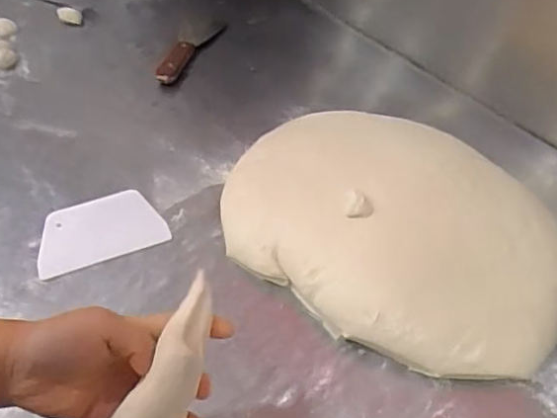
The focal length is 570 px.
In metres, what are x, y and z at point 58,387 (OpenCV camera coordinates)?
(-0.149, 0.122, 0.380)

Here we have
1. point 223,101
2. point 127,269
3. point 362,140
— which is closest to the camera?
point 127,269

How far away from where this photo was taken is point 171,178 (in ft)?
2.443

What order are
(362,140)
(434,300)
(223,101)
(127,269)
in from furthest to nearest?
1. (223,101)
2. (362,140)
3. (127,269)
4. (434,300)

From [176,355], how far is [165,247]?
30.0cm

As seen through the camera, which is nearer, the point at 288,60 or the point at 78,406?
the point at 78,406

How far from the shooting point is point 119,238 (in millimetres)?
668

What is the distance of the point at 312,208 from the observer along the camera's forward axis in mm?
629

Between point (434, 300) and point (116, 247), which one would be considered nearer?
point (434, 300)

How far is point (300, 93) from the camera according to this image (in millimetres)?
967

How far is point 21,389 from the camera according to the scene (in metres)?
0.374

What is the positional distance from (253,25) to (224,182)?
399 mm

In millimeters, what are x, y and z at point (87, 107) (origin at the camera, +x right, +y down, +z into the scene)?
(-275, -143, 852)

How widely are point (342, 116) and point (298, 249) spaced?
0.255 meters

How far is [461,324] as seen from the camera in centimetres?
52.4

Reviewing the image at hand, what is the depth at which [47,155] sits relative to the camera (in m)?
0.786

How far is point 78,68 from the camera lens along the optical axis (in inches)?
36.21

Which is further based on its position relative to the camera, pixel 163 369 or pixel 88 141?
pixel 88 141

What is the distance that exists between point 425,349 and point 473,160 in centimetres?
28.9

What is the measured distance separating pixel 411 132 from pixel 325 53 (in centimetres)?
26.1

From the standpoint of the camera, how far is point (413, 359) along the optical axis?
0.527 meters

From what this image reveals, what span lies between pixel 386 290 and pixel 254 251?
0.502ft

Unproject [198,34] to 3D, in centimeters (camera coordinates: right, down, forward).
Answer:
(-13.4, -28.8, 99.8)
